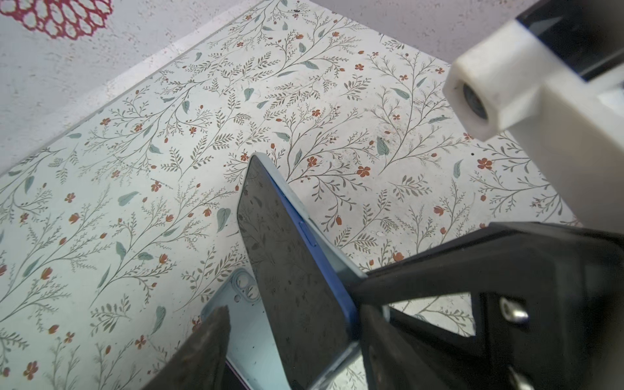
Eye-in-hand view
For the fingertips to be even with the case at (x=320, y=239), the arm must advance 3 cm.
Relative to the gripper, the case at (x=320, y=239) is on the right.
